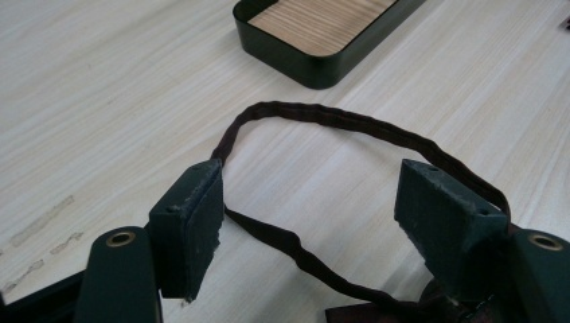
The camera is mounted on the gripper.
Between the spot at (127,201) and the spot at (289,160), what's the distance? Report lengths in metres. 0.103 m
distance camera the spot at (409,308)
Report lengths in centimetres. 13.6 cm
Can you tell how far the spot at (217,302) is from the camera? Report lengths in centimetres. 14.7 cm
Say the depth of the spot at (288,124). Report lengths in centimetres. 20.1 cm
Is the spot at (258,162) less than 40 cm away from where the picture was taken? Yes
